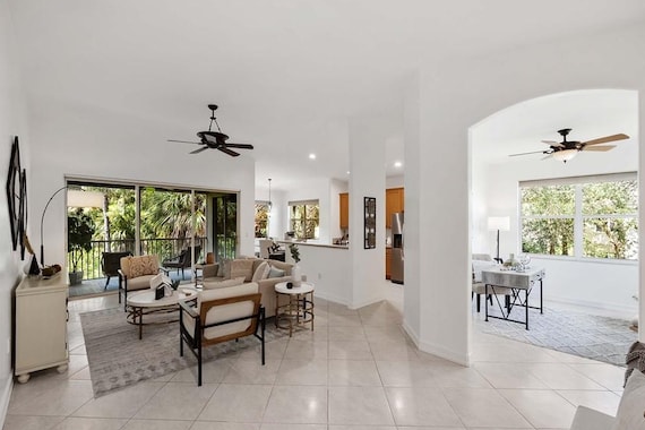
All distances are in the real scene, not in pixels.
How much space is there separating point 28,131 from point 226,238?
3.98m

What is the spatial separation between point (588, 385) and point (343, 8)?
12.6 feet

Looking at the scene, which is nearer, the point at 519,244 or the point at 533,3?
the point at 533,3

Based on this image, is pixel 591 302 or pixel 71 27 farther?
pixel 591 302

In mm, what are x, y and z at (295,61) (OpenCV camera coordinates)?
(-285, -1625, 3043)

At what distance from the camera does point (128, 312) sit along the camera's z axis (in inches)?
170

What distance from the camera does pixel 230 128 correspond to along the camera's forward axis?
5168 millimetres

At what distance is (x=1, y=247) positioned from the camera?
6.84 ft

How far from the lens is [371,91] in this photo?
12.5ft

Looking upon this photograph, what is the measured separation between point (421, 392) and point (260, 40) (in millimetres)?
3423

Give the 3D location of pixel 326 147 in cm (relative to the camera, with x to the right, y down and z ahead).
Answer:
(8, -149, 637)

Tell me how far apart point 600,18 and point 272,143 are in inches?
195

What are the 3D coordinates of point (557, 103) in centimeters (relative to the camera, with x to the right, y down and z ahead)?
(287, -137, 359)

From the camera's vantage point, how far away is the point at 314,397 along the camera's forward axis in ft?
7.71

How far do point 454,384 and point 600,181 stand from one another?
16.8ft

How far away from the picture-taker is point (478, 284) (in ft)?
15.1

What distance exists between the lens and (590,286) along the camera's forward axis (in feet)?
17.4

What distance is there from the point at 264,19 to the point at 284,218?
30.6ft

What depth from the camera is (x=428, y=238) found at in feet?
10.5

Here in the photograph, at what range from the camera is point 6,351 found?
2217mm

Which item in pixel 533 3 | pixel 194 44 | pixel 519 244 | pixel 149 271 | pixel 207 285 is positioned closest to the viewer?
pixel 533 3

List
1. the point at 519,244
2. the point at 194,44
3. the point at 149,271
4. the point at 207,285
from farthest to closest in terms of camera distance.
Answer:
the point at 519,244
the point at 149,271
the point at 207,285
the point at 194,44

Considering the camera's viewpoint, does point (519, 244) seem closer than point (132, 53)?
No
